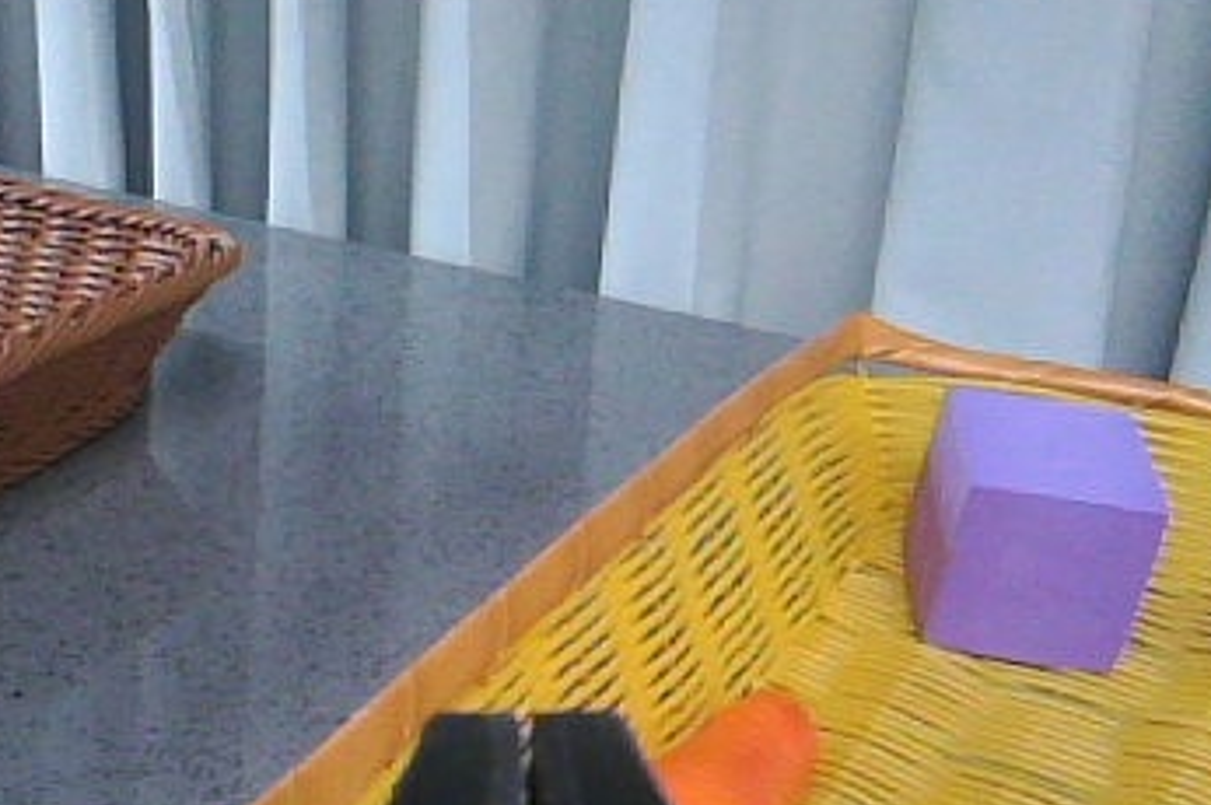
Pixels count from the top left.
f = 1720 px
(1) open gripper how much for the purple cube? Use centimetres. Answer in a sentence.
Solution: In reality, the purple cube is 7.6 cm wide.
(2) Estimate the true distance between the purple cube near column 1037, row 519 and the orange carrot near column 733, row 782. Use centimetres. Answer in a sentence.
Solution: The actual distance between the purple cube near column 1037, row 519 and the orange carrot near column 733, row 782 is close to 15.2 cm.
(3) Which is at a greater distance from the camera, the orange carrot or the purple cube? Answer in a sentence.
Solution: Of the orange carrot and the purple cube, the more remote from the camera is the purple cube.
